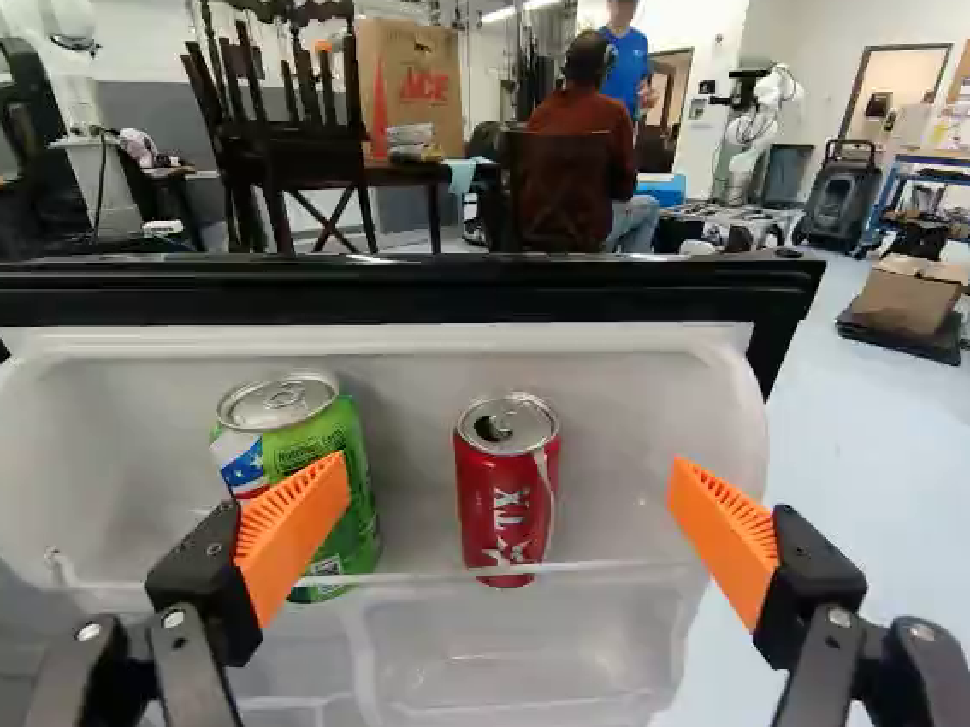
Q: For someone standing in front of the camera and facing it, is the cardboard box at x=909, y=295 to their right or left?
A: left
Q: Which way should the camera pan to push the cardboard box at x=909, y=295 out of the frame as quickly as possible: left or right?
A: left
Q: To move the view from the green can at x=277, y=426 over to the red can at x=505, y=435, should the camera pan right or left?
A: right
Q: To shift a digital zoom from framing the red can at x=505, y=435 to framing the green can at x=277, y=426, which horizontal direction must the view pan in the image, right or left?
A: left
